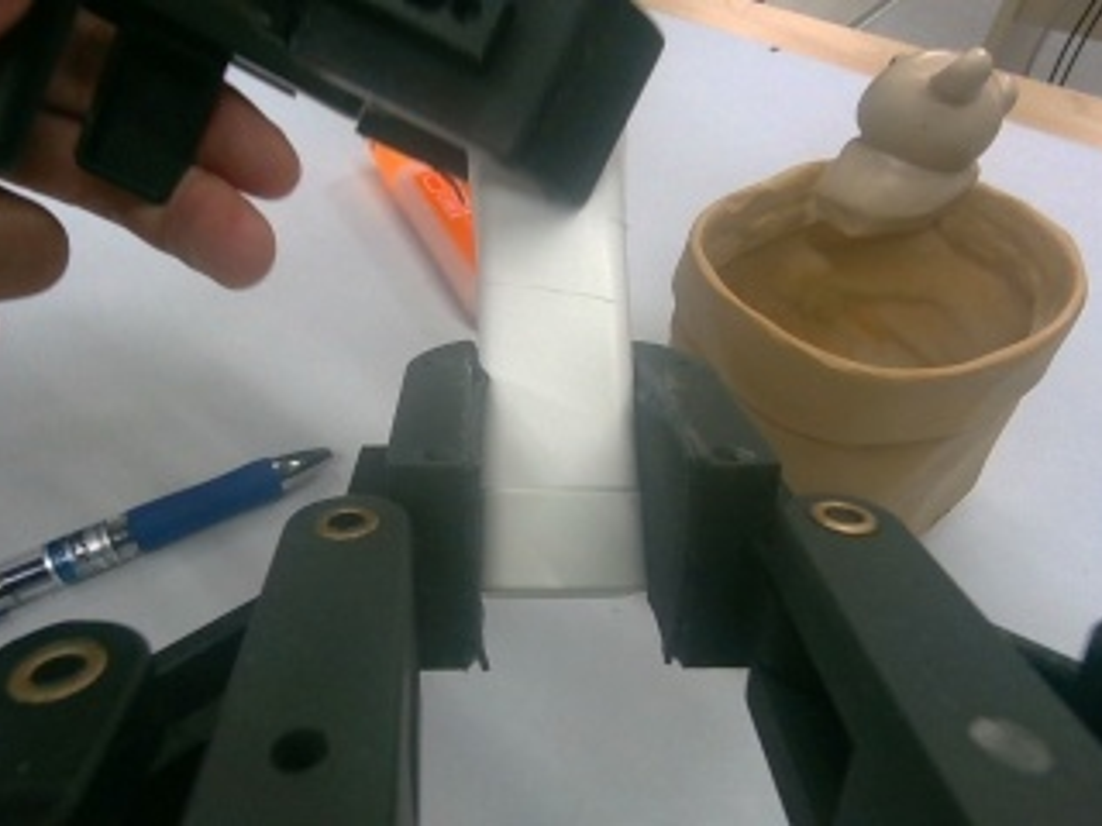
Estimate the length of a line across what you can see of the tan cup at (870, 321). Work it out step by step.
True size ≈ 7.0 cm
Edge pixels: (705, 214), (1011, 412)
Apparent size = √((1011 − 705)² + (412 − 214)²) = 364 px
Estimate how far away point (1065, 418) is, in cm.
22.0
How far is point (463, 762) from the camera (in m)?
0.159
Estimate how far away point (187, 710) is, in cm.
6.0
